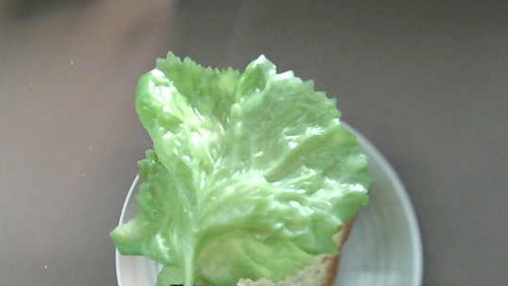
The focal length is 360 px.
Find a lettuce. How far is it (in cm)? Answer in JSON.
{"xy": [240, 185], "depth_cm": 14.6}
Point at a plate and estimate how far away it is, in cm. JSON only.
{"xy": [384, 260], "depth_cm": 21.7}
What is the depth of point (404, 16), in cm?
25.3
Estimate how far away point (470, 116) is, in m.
0.228
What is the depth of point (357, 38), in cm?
26.2
